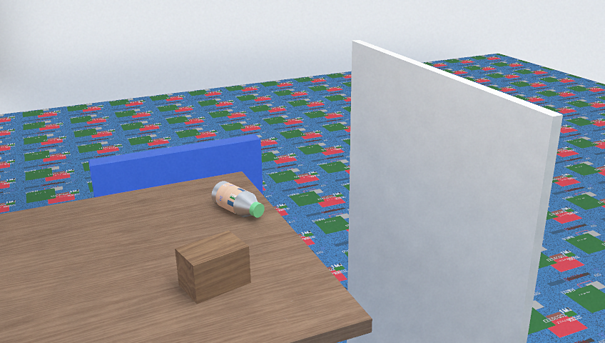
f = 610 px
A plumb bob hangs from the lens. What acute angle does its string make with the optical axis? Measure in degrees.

67

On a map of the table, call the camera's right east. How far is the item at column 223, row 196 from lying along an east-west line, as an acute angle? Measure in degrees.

45

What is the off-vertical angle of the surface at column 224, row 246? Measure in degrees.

90

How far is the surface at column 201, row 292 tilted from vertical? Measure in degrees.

0

